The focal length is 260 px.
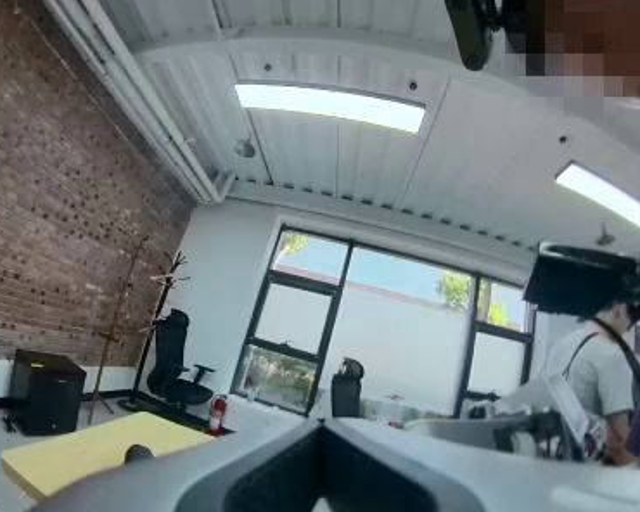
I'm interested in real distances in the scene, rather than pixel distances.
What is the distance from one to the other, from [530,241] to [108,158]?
4174mm

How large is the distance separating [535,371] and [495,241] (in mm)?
1528

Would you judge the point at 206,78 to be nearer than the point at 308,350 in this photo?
Yes

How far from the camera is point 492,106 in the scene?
1.450 metres

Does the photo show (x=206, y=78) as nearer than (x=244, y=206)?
Yes

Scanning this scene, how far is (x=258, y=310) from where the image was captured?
9.281 feet

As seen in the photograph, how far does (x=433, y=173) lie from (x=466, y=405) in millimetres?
2347

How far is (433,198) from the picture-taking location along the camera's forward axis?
2488mm

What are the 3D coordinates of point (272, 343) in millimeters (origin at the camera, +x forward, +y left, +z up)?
(2694, 520, -948)

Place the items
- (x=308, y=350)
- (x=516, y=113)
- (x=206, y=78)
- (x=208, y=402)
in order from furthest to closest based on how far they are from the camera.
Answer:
(x=308, y=350)
(x=208, y=402)
(x=206, y=78)
(x=516, y=113)

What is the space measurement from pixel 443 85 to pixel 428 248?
1.690 meters

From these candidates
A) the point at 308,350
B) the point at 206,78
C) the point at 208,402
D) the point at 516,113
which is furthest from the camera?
the point at 308,350

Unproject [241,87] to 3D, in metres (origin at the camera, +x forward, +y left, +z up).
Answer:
(1.427, 0.464, 1.032)

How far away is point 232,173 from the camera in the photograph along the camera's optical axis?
2968 millimetres

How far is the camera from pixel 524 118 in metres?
1.416

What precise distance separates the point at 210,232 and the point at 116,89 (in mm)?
1807

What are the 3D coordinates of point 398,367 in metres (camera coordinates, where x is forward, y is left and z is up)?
(2.496, -0.832, -1.151)

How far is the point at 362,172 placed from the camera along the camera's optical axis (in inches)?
96.44

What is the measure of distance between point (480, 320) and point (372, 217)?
1.692 m

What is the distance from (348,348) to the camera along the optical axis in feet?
8.594

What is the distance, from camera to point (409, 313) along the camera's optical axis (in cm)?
274.4

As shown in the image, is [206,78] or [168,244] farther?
[168,244]

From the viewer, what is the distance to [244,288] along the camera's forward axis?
2.718 m
